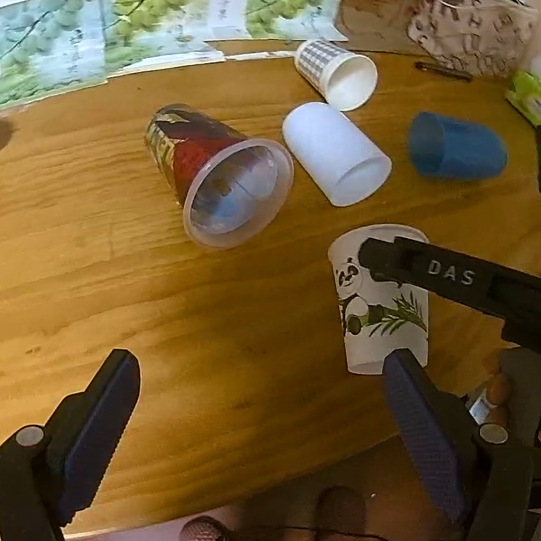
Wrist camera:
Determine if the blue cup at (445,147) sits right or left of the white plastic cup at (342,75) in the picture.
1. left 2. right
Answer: 2
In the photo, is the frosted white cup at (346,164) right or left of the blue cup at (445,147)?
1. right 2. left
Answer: 2
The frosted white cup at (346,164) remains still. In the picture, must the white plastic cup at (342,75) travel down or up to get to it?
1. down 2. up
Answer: 1
